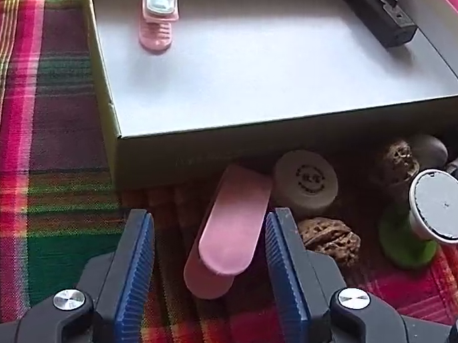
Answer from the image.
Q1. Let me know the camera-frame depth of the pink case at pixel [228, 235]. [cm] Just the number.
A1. 12.5

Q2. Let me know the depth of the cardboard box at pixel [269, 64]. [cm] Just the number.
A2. 21.4

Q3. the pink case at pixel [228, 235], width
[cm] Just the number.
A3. 1.8

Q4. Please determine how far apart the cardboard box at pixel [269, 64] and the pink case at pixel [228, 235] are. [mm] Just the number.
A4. 112

